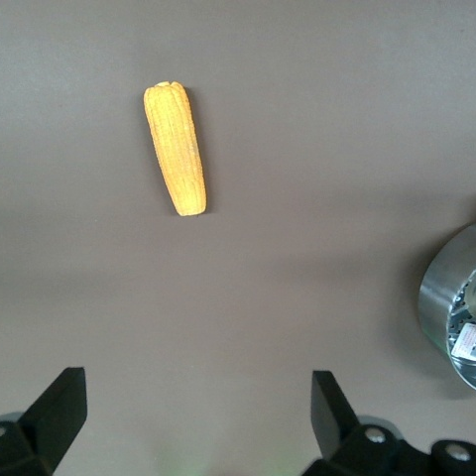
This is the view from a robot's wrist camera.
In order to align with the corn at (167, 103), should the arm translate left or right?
left
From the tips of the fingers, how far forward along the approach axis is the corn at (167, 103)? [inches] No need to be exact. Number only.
11
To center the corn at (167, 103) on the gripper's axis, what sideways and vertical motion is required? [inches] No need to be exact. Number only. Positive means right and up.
[-2, 7]
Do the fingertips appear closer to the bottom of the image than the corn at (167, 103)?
yes
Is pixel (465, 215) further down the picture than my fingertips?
no
